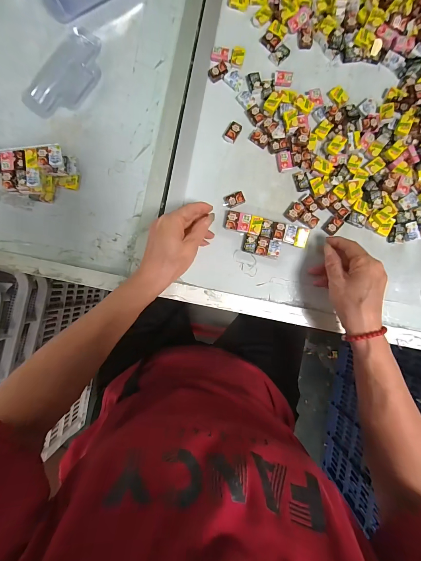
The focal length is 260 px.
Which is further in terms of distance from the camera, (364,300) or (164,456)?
(364,300)

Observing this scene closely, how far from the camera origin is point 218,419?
0.258 metres

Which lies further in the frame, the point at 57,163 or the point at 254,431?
the point at 57,163

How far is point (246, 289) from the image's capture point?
37.2 cm

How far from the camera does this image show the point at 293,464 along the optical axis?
22.6cm

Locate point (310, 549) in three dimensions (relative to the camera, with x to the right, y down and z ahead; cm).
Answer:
(6.8, 18.2, 17.5)

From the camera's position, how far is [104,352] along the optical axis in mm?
298

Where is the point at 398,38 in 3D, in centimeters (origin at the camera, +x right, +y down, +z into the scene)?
(26.5, -34.1, 36.5)

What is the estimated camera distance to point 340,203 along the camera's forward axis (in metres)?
0.367

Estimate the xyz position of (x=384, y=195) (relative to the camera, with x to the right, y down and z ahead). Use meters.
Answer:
(0.247, -0.121, 0.366)

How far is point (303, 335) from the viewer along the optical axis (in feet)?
1.745

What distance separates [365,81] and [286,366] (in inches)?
19.45

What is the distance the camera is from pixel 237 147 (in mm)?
380

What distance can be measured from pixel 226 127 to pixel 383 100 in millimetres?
230

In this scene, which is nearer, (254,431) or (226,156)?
(254,431)

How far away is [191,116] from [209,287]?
252mm

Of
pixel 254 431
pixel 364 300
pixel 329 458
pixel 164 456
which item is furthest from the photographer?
pixel 329 458

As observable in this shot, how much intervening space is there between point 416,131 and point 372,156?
0.067 m

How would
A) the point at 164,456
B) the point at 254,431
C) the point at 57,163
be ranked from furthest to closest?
the point at 57,163
the point at 254,431
the point at 164,456

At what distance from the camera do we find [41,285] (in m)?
0.581

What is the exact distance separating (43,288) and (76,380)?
15.44 inches

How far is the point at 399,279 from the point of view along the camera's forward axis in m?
0.370

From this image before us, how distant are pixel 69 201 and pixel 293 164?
0.330 metres
